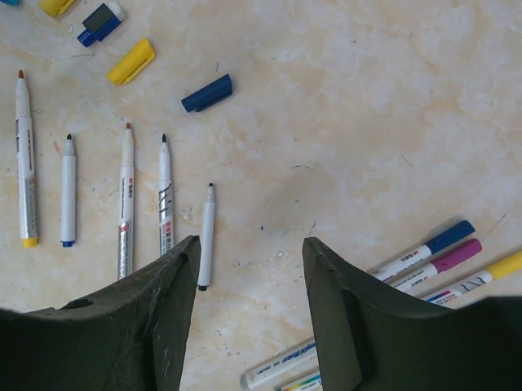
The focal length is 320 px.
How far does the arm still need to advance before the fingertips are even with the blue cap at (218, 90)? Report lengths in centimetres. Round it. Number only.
14
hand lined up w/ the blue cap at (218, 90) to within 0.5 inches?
no
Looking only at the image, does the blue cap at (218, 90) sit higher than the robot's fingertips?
yes
